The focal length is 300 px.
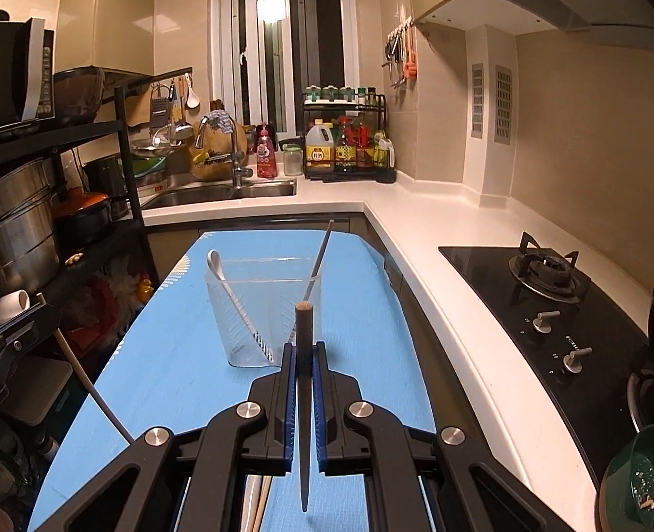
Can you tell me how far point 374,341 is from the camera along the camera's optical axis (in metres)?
0.463

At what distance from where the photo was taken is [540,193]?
790 mm

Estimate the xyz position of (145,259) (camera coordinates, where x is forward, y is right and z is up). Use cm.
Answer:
(96.8, -68.0, 3.2)

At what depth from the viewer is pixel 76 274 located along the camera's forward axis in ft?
1.830

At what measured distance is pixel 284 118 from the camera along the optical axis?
1.422 meters

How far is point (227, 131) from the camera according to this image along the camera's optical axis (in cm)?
114.3

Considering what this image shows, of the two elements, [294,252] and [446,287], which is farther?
[294,252]

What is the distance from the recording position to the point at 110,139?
1076 mm

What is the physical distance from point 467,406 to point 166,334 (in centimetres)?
50.9

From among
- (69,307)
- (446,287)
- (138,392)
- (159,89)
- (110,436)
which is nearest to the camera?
(110,436)

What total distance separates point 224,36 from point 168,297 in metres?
1.461

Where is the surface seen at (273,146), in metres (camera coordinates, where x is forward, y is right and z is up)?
(1.390, -0.258, 0.603)

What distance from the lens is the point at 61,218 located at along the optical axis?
0.584 meters

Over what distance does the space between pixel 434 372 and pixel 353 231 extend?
2.161 ft

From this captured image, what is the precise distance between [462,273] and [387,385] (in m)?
0.287

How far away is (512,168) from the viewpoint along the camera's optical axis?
35.96 inches

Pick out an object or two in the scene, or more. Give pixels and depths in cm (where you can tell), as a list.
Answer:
- white counter (424,234): 72.5 cm
- gas hob (550,273): 48.3 cm
- green bowl (645,482)
- sink (226,194)
- cup (263,316): 37.2 cm

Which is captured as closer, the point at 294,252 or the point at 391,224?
the point at 294,252
